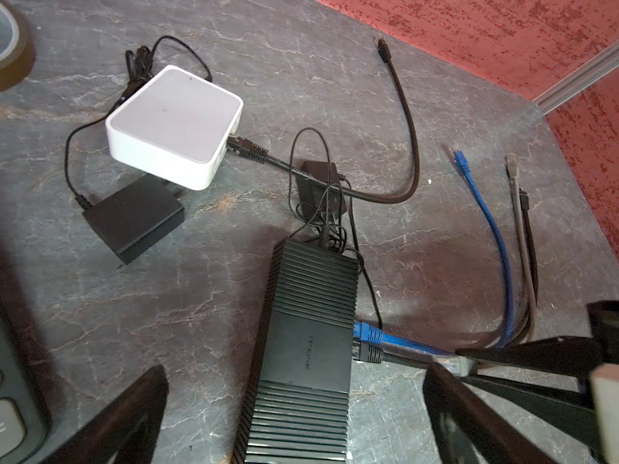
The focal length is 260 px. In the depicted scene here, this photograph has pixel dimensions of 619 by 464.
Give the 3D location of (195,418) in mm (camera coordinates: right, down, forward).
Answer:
(-72, 111, 163)

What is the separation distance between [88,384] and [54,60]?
23.5 cm

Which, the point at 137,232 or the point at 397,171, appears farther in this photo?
the point at 397,171

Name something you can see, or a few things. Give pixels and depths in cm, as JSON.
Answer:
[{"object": "black adapter", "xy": [134, 219], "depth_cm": 16.3}]

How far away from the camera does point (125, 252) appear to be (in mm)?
157

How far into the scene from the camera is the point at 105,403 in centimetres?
14.6

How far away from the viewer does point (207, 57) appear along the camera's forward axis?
0.27 meters

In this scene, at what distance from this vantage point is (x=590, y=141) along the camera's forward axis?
61.6 centimetres

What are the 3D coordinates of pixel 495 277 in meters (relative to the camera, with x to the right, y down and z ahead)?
(0.236, 0.054, 0.348)

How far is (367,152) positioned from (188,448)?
0.31m

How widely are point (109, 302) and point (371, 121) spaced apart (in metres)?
0.34

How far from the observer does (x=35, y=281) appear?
150mm

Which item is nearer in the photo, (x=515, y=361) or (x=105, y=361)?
(x=105, y=361)

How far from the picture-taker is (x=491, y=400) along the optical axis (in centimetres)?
27.2

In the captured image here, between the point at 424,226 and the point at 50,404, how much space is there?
35.0 cm

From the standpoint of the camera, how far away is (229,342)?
186 mm

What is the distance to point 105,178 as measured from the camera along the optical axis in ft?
0.61

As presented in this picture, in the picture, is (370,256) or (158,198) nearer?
(158,198)
